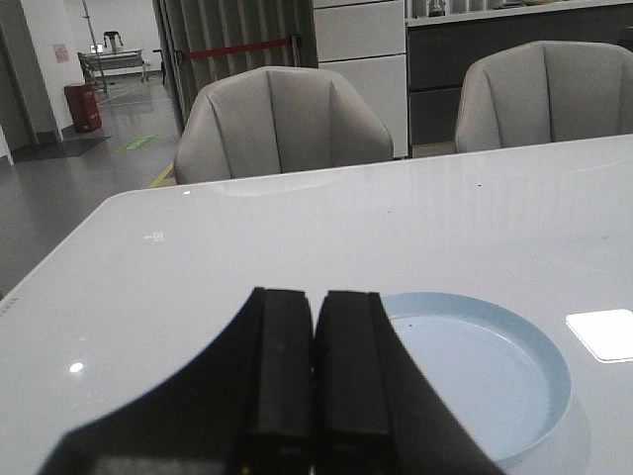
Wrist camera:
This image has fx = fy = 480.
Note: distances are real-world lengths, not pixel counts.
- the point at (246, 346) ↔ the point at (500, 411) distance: 30.2cm
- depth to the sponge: not found
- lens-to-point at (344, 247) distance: 59.4cm
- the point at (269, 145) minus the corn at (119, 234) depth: corn not found
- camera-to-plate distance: 37.7cm
